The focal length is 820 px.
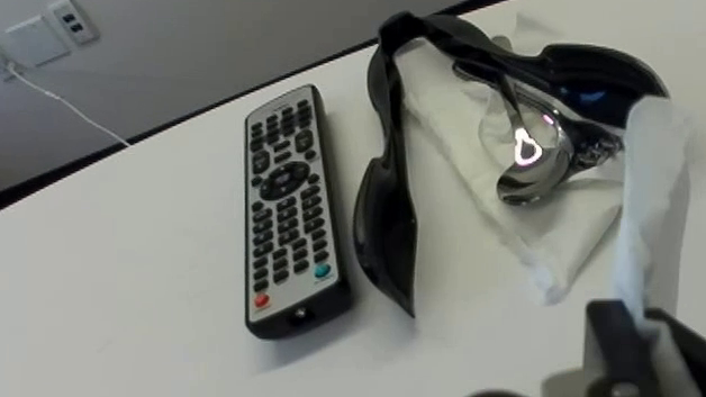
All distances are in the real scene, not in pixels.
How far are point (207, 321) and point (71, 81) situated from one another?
202.4 centimetres

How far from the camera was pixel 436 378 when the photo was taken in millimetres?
323

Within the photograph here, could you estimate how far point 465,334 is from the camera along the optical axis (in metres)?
0.333

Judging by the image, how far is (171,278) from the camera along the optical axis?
47.7 cm

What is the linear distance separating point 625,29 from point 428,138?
0.414ft

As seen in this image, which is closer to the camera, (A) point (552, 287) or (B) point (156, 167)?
(A) point (552, 287)

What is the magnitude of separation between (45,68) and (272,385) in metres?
2.103

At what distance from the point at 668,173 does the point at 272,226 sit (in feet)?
0.921

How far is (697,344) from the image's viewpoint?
138 millimetres

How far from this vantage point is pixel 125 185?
59.9 centimetres

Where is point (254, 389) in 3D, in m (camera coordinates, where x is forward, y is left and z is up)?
(0.372, 0.043, -0.085)

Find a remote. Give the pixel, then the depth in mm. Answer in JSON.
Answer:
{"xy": [291, 213], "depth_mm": 431}

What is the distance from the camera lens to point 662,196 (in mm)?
171

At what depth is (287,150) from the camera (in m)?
0.487

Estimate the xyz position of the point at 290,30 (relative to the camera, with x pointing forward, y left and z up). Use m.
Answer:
(2.182, 0.149, 0.421)

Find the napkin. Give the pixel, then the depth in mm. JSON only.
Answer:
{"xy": [652, 197], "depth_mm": 172}

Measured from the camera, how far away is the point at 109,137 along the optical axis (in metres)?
2.405

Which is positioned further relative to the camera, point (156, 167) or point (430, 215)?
point (156, 167)
